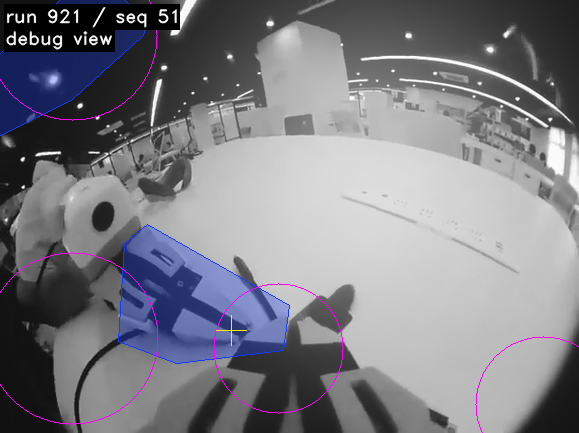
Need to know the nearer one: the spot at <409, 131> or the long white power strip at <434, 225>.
The long white power strip at <434, 225>
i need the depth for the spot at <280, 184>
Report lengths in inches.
Approx. 14.6 in
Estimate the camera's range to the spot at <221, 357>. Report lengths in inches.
Approx. 4.3 in
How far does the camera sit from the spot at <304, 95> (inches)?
Approx. 85.5 in
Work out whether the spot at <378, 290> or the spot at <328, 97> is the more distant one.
The spot at <328, 97>
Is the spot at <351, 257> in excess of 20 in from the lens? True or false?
False
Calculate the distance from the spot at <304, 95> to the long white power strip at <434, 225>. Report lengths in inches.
Approx. 107.2 in
